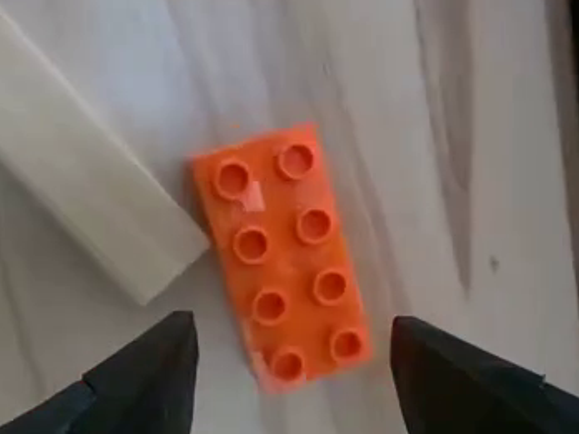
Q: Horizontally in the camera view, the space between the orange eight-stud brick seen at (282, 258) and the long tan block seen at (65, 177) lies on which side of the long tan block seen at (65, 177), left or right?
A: Right.
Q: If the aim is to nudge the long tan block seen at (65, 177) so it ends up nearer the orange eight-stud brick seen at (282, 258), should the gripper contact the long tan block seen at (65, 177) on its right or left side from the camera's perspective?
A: Left.
